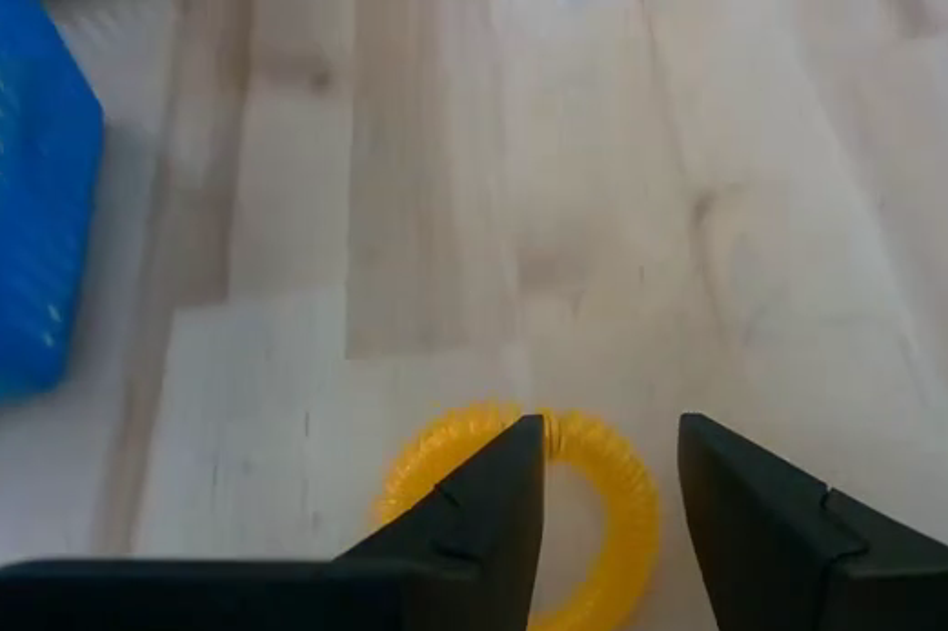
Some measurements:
Q1. Shift the hand to face the blue basket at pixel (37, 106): how much over and up or down? I need it in mm. Answer in JSON. Count left and down as positive.
A1. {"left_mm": 133, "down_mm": -59}

Q2. Give the along-axis distance from the fingertip plane to the blue basket. I need it in mm. Answer in JSON.
A2. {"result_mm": 50}

